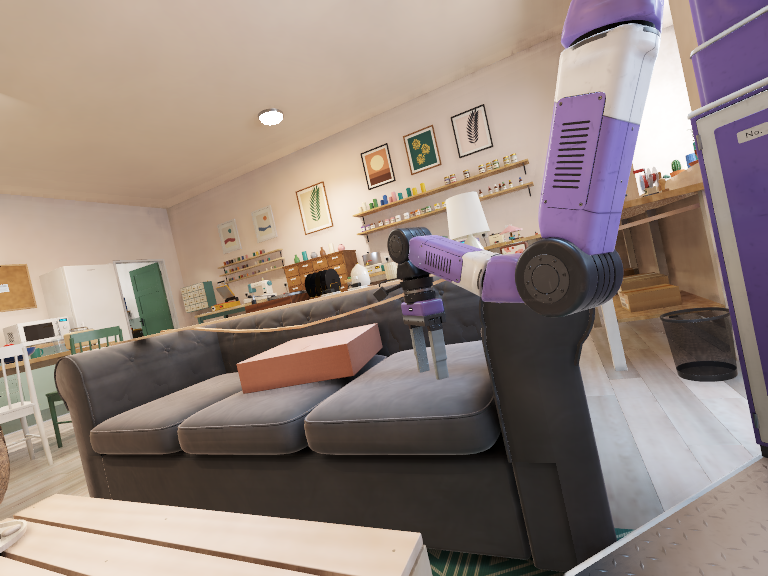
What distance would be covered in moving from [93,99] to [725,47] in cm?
446.6

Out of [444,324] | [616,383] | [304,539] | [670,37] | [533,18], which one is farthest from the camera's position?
[533,18]

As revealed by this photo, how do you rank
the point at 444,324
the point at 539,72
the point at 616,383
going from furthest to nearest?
the point at 539,72, the point at 616,383, the point at 444,324

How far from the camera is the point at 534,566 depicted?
0.881m

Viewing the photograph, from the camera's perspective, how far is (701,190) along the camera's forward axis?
5.820 feet

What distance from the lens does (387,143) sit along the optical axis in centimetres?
495.4

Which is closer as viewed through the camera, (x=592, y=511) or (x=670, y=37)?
(x=592, y=511)

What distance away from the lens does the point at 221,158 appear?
5.259 meters

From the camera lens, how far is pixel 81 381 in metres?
1.518

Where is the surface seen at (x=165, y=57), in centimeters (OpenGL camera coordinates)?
(-182.1, 192.1, -307.8)

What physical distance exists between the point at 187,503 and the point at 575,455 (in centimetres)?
129.3

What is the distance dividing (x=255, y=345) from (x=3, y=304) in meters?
4.852

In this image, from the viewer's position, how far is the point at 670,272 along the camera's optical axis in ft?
9.310

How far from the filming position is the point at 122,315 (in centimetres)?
525.7

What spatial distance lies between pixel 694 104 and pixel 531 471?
2083 millimetres

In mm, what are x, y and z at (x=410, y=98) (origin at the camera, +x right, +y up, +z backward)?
(340, 2428, -4732)

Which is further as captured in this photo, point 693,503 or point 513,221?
point 513,221

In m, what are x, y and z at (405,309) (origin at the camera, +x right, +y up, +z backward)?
(0.046, -0.046, -0.785)

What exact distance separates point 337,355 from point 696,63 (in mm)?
1187

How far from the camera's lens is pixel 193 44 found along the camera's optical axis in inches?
118.25

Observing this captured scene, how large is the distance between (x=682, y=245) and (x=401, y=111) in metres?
3.592

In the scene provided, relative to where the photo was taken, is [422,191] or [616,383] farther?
[422,191]

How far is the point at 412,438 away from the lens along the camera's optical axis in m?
0.860
